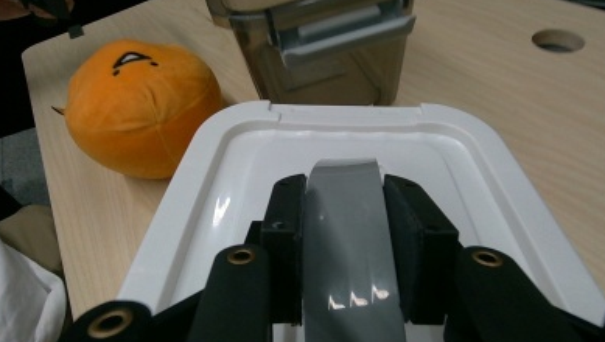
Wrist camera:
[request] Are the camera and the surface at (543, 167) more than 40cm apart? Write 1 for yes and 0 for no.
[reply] 0
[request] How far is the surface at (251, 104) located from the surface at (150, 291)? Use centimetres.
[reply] 11.6cm
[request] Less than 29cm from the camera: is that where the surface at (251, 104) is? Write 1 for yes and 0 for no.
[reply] 1
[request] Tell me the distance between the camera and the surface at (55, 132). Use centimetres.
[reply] 39.2cm
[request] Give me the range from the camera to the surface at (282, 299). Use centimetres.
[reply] 7.4cm
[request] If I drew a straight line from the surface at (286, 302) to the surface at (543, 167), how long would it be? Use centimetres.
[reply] 26.9cm
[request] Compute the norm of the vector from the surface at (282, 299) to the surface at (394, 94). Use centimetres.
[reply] 27.9cm
